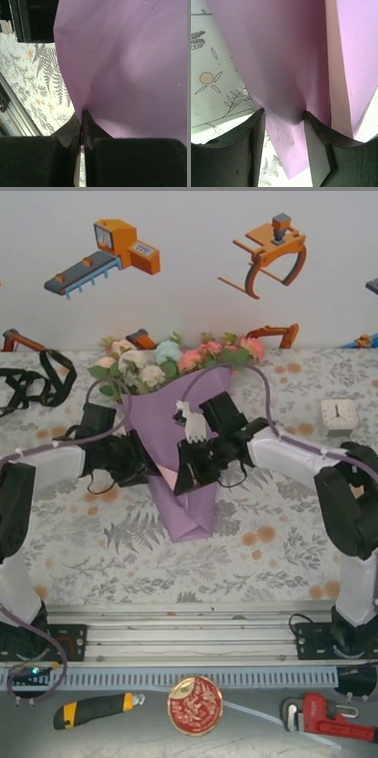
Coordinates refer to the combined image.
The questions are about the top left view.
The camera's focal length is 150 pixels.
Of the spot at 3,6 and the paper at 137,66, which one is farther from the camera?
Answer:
The paper at 137,66
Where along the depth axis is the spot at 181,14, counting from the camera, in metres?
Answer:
Approximately 0.129 metres
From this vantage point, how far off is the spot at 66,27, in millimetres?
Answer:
Approximately 121 millimetres
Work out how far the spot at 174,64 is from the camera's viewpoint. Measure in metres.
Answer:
Approximately 0.143 metres
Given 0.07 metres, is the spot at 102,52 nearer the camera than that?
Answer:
No
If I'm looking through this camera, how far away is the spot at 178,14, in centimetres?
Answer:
Approximately 13.0 centimetres
